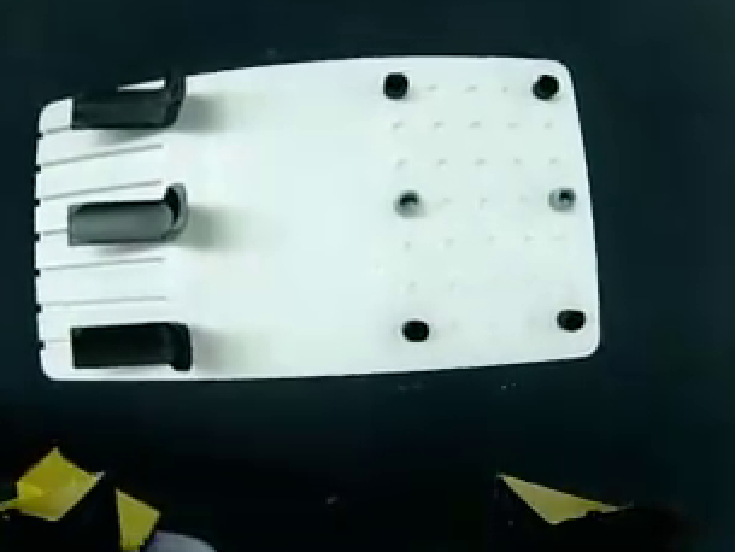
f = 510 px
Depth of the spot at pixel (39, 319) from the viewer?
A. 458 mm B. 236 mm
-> B.
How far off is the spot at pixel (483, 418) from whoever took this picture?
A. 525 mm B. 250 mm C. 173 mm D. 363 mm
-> B.
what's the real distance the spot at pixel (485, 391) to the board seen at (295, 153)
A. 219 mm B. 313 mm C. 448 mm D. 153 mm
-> D.
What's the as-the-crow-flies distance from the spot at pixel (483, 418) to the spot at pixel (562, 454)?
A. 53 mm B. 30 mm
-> A.
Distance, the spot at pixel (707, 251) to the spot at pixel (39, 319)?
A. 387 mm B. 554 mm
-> A.
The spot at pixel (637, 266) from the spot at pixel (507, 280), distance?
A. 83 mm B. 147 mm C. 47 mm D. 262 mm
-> A.
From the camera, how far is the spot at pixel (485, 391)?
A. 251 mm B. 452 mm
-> A.
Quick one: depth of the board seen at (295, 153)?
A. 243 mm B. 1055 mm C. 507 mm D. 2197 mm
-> A.
